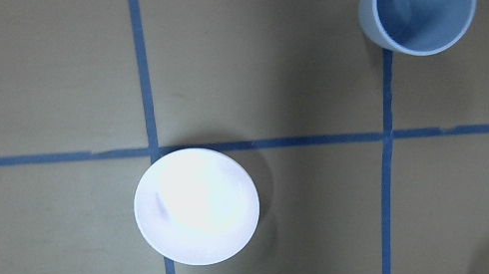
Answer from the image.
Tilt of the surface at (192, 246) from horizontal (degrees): 68
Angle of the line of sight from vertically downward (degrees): 10
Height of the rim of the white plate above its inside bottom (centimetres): 4.0
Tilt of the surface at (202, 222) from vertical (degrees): 86
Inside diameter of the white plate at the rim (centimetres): 11.2
